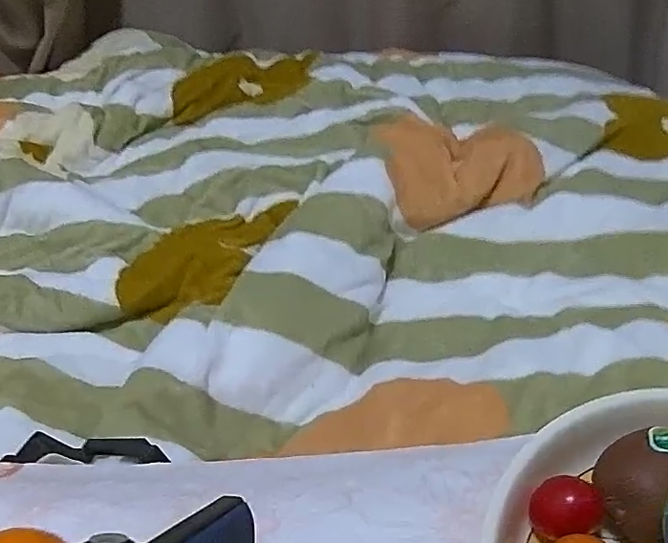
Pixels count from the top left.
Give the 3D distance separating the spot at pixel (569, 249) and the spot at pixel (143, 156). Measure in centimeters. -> About 57.6 cm, straight-line.
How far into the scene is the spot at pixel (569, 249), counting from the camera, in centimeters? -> 76.7 cm or so.
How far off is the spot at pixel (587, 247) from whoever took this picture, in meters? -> It's roughly 0.766 m from the lens.
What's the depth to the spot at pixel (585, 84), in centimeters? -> 111.2 cm, roughly.
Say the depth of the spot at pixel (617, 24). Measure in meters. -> I'd estimate 1.299 m.
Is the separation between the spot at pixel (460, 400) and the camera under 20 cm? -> No.
